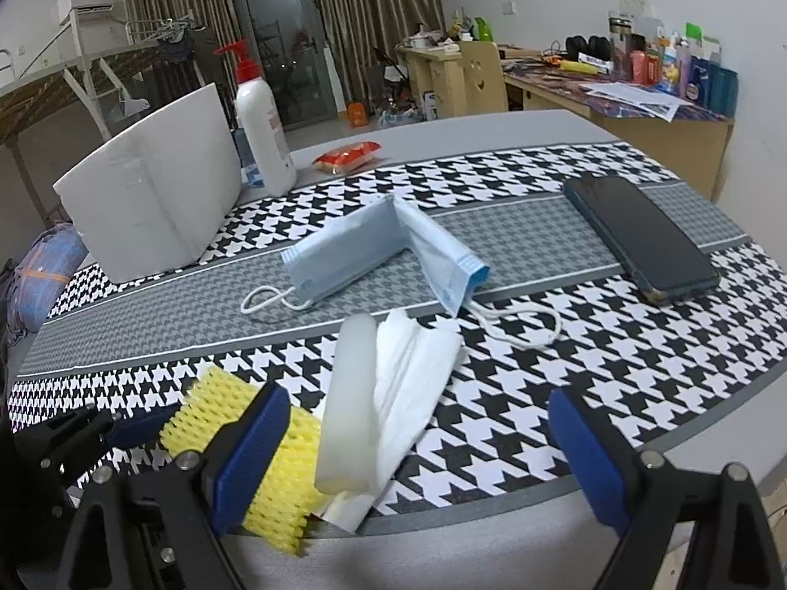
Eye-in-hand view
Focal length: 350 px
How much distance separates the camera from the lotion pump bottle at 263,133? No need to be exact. The depth is 33 cm.
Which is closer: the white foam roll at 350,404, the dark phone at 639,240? That would be the white foam roll.
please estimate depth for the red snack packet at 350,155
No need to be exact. Depth: 38 cm.
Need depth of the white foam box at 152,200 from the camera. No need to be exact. It's 25 cm away.
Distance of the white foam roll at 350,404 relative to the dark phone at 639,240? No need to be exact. Looks like 23 cm.
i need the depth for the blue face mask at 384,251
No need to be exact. Roughly 25 cm from the viewpoint.
